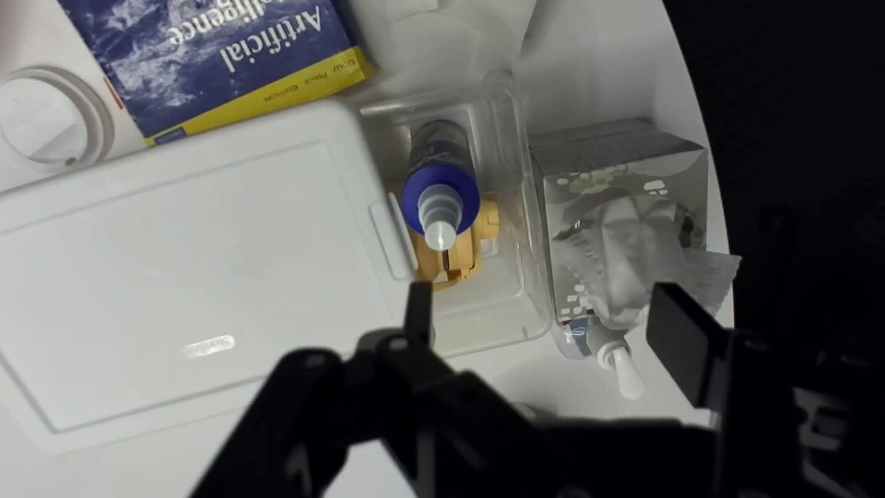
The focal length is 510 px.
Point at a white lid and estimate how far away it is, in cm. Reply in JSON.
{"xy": [204, 256], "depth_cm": 34.7}
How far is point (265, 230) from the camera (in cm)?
34.2
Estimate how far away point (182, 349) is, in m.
0.372
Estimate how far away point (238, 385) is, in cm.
38.4
